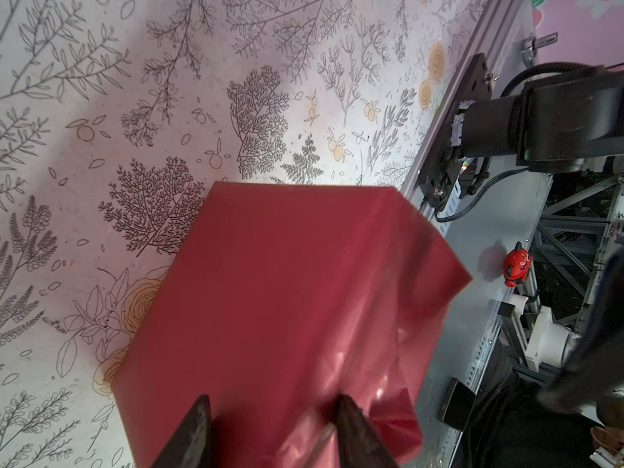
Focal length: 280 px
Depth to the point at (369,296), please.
Maybe 9.1cm.
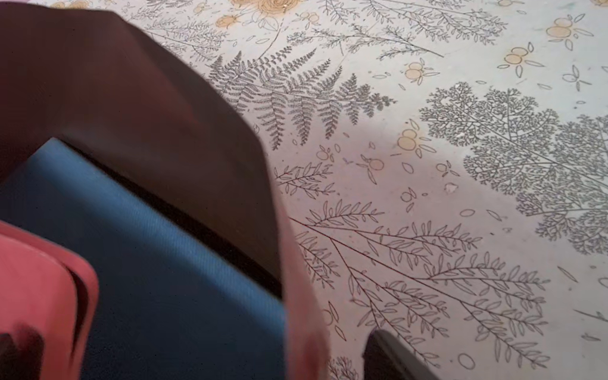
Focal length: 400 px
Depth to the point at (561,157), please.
Maybe 27.2cm.
